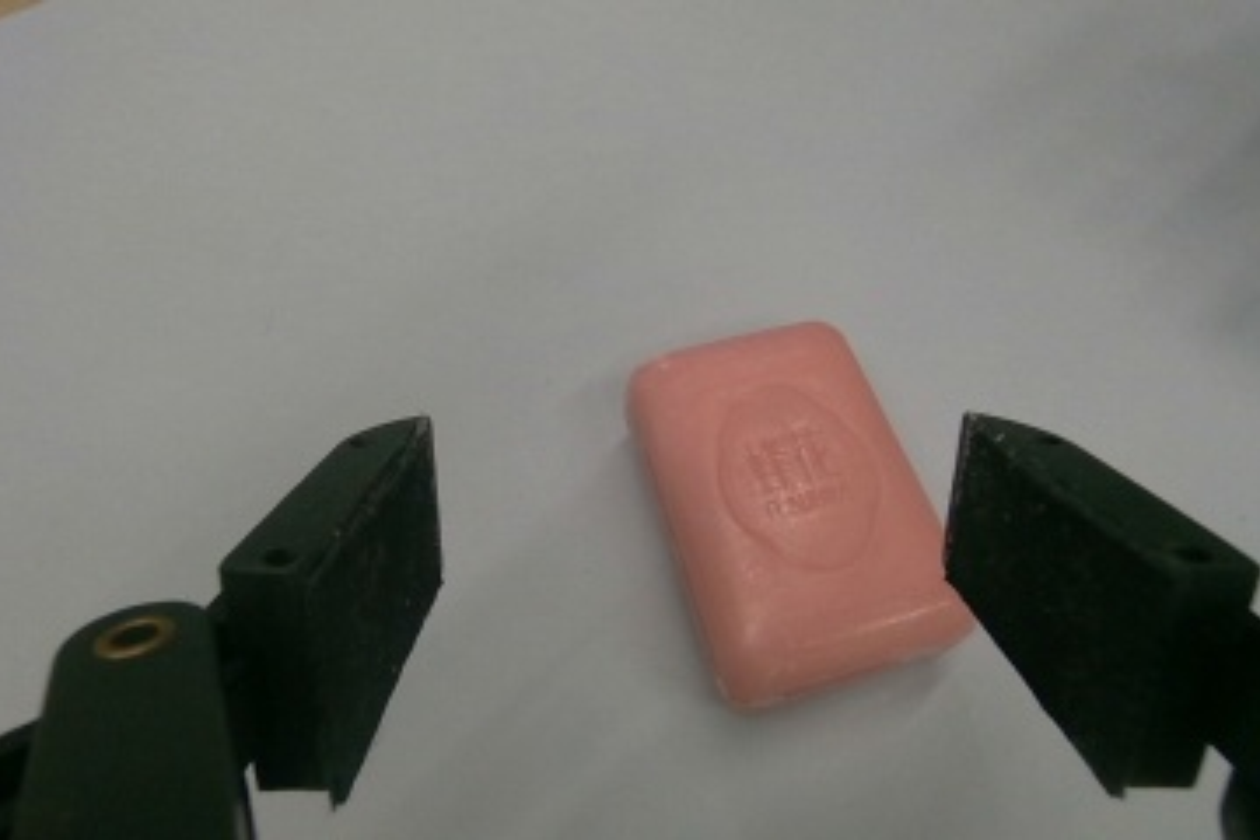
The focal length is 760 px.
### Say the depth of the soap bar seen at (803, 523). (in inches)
5.9

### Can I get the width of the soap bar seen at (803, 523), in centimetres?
5.1

